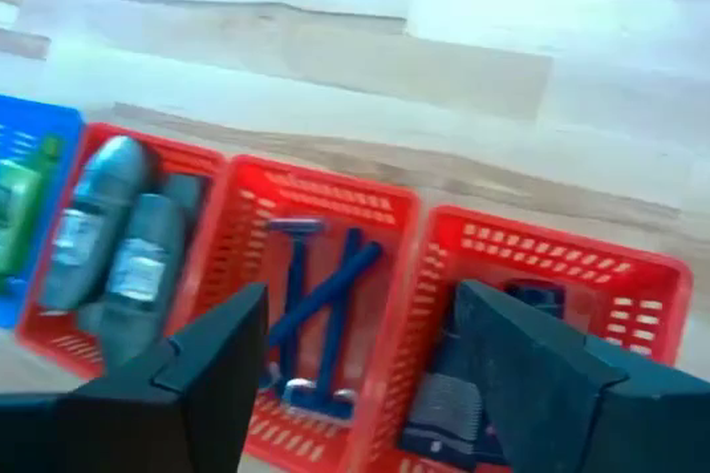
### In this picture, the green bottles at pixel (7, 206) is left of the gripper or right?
left

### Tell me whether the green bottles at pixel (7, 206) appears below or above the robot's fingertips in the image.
above

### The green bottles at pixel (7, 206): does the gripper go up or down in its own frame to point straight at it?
down

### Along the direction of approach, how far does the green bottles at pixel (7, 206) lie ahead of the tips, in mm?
197 mm

